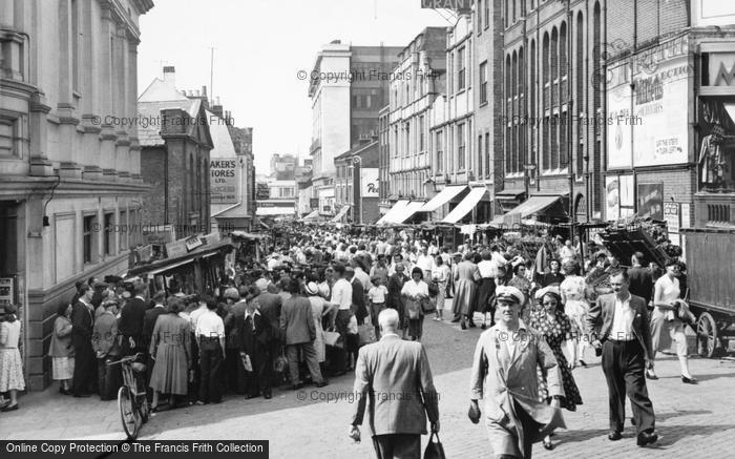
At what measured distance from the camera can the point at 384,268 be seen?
62.4 feet

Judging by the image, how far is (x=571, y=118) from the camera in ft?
99.2

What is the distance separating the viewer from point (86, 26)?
61.3ft

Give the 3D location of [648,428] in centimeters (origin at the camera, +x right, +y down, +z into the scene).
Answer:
(274, 194, 830)

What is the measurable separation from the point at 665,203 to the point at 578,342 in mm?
11228

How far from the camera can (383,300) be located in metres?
16.3

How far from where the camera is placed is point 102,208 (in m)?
19.2

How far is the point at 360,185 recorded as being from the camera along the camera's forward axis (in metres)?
75.6

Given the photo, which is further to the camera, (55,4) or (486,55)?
(486,55)

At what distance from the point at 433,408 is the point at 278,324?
616 centimetres

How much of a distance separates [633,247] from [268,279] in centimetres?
737

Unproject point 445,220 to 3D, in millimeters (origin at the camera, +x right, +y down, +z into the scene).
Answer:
(3536, -427, 38406)

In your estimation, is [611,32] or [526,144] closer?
[611,32]

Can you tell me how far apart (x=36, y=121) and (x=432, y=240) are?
3141cm

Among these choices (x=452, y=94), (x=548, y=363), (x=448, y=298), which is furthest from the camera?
(x=452, y=94)

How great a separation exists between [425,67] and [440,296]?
36118 millimetres

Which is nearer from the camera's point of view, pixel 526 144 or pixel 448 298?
pixel 448 298

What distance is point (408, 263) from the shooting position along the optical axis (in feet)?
79.7

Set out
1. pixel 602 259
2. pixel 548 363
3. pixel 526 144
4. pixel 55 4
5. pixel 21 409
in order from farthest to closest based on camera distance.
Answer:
pixel 526 144
pixel 602 259
pixel 55 4
pixel 21 409
pixel 548 363

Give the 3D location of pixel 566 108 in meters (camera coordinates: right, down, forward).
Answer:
(7.30, -4.43, 31.17)

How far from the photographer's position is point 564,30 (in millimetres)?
31781

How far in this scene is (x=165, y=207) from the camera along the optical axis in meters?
36.9

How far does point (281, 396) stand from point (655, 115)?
1479cm
